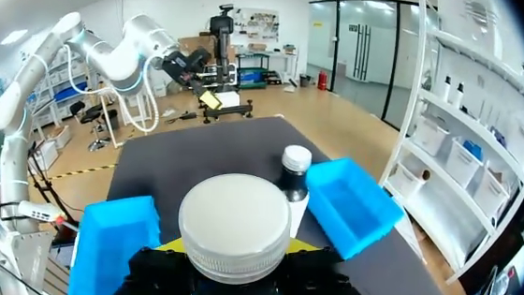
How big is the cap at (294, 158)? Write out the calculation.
Real size ≈ 4.1 cm
Endpoints: (282, 158), (311, 158)
Size in pixels = 311 - 282 = 29 px
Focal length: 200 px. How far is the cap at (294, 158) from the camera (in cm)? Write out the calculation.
Depth = focal length · real size / size in pixels = 200 · 4.1 / 29 = 28.3 cm
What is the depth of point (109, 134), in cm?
221.1
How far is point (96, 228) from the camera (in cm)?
33.4
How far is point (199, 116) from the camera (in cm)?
270.6
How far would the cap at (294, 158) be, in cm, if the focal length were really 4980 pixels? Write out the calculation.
Depth = focal length · real size / size in pixels = 4980 · 4.1 / 29 = 704.1 cm
